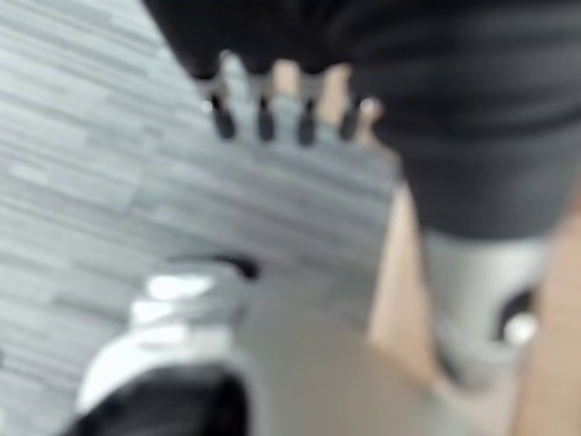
How distant is the spot at pixel x=147, y=34 from the spot at pixel x=197, y=209?
A: 0.39m B: 0.61m C: 0.96m
-> A
Length of the straight line joining the spot at pixel x=29, y=411 and the spot at pixel x=109, y=115?
A: 0.55m B: 0.98m C: 0.18m D: 0.31m
-> A
Compare the spot at pixel x=83, y=418 with the spot at pixel x=213, y=165: which one is closer to the camera?
A: the spot at pixel x=83, y=418 B: the spot at pixel x=213, y=165
-> A
Tell me if the spot at pixel x=109, y=115 is nearer to the camera than 0.23m.
A: Yes B: No
-> B
Find the distance between the spot at pixel x=29, y=411 and the camera.
A: 1.00m B: 0.48m
-> B
